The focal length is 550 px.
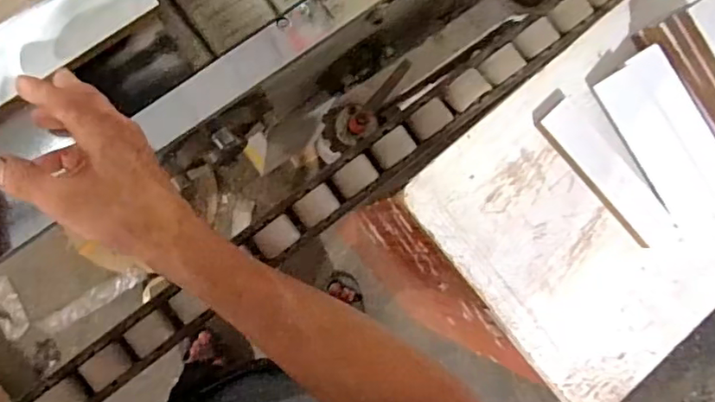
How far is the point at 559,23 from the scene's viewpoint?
0.514 m

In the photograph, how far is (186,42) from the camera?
1.416ft

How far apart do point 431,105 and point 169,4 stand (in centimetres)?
22.7

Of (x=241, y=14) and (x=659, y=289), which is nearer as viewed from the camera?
(x=241, y=14)

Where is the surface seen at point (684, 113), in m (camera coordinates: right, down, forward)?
(0.367, -0.098, 0.658)

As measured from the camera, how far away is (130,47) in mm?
429

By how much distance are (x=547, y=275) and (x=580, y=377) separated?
12.2cm

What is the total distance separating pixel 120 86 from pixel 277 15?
138mm

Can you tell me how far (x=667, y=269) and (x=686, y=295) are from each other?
0.124 feet

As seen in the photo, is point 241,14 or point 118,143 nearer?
point 118,143

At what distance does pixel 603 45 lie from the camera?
683 millimetres

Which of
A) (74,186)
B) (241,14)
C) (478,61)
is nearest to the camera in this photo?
(74,186)

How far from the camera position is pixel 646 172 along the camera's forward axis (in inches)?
26.29

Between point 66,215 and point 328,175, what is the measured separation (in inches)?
8.13

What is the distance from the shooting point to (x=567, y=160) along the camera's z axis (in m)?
0.652

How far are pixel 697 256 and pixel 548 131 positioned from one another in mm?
230

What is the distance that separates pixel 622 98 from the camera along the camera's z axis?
66.1 cm

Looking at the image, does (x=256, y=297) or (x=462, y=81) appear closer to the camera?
(x=256, y=297)

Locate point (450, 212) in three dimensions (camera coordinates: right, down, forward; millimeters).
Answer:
(103, 13, 626)

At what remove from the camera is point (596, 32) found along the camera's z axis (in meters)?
0.686

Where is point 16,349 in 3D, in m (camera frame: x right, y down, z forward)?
(-0.770, 0.336, 1.188)

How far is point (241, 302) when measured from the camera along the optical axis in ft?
1.124

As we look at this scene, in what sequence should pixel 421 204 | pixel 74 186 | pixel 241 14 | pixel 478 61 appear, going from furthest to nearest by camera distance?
pixel 421 204 → pixel 478 61 → pixel 241 14 → pixel 74 186
